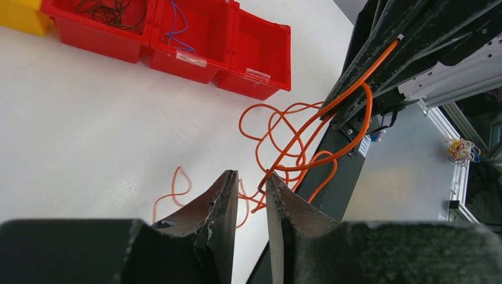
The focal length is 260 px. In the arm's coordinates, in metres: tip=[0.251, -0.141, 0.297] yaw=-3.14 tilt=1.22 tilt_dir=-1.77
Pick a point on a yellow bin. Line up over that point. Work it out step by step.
Yellow bin: pixel (23, 18)
Where the gripper would land: (164, 203)
Offset right in the image ≈ -0.199 m
Offset up in the image ≈ 0.213 m
Image right, in the arm's axes = (cos(yaw), sin(yaw)) = (cos(-3.14), sin(-3.14)) = (-1.000, -0.002)
Image up, in the arm's axes = (-sin(yaw), cos(yaw)) = (0.002, -1.000)
Move = offset right × image right + offset up × image up = -0.199 × (-1.000, -0.002) + 0.213 × (0.002, -1.000) = (0.199, -0.213) m
Target = tip + move = (0.251, -0.141) + (0.199, -0.213) = (0.450, -0.354) m
Distance to move = √(0.199² + (-0.213)²) = 0.291 m
Lined up before the move (within 0.02 m)? 0.291 ≥ 0.02, so no
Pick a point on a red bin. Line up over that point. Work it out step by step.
Red bin: pixel (257, 76)
Where the gripper would land: (164, 203)
Offset right in the image ≈ 0.111 m
Offset up in the image ≈ 0.203 m
Image right, in the arm's axes = (cos(yaw), sin(yaw)) = (cos(-3.14), sin(-3.14)) = (-1.000, -0.002)
Image up, in the arm's axes = (-sin(yaw), cos(yaw)) = (0.002, -1.000)
Move = offset right × image right + offset up × image up = 0.111 × (-1.000, -0.002) + 0.203 × (0.002, -1.000) = (-0.111, -0.203) m
Target = tip + move = (0.251, -0.141) + (-0.111, -0.203) = (0.140, -0.344) m
Distance to move = √((-0.111)² + (-0.203)²) = 0.231 m
Lined up before the move (within 0.02 m)? 0.231 ≥ 0.02, so no
